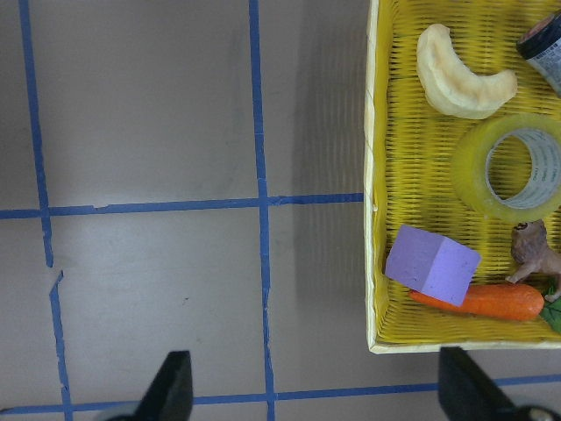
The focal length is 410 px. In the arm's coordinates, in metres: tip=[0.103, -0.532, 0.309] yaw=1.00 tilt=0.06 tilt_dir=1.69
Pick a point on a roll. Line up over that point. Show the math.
Roll: at (473, 171)
Spot straight below the gripper: (283, 244)
Gap right in the picture ≈ 0.192 m
Gap up in the picture ≈ 0.076 m
Picture right, in the arm's axes = (cos(yaw), sin(yaw)) = (cos(1.00), sin(1.00)) = (0.540, 0.841)
Picture up, in the arm's axes = (-sin(yaw), cos(yaw)) = (-0.841, 0.540)
Move = gap right × picture right + gap up × picture up = 0.192 × (0.540, 0.841) + 0.076 × (-0.841, 0.540) = (0.040, 0.203) m
Target = tip + move = (0.103, -0.532) + (0.040, 0.203) = (0.143, -0.329) m
Length of the move = √(0.040² + 0.203²) = 0.207 m
Already lined up (within 0.02 m)? 0.207 ≥ 0.02, so no
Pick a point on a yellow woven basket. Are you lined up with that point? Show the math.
Yellow woven basket: at (395, 132)
Spot straight below the gripper: (283, 244)
Gap right in the picture ≈ 0.127 m
Gap up in the picture ≈ 0.123 m
Picture right, in the arm's axes = (cos(yaw), sin(yaw)) = (cos(1.00), sin(1.00)) = (0.540, 0.841)
Picture up, in the arm's axes = (-sin(yaw), cos(yaw)) = (-0.841, 0.540)
Move = gap right × picture right + gap up × picture up = 0.127 × (0.540, 0.841) + 0.123 × (-0.841, 0.540) = (-0.035, 0.173) m
Target = tip + move = (0.103, -0.532) + (-0.035, 0.173) = (0.068, -0.359) m
Length of the move = √((-0.035)² + 0.173²) = 0.177 m
Lined up (within 0.02 m)? 0.177 ≥ 0.02, so no
